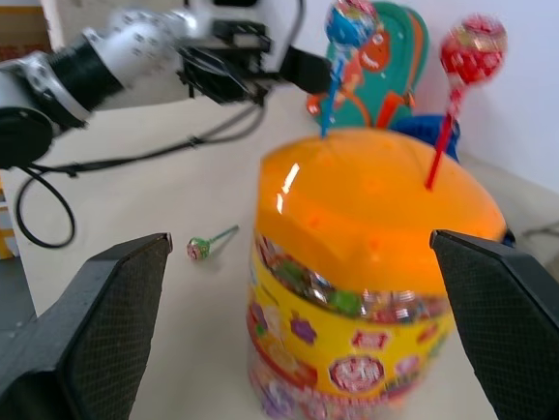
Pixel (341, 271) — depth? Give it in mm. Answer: ~173 mm
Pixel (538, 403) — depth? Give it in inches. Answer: ~2.4 in
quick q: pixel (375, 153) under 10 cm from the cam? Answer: no
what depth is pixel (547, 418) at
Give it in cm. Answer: ~6.0 cm
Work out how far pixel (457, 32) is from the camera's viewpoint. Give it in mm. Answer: ~156 mm
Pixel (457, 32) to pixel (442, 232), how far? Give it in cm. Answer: ~10.4 cm
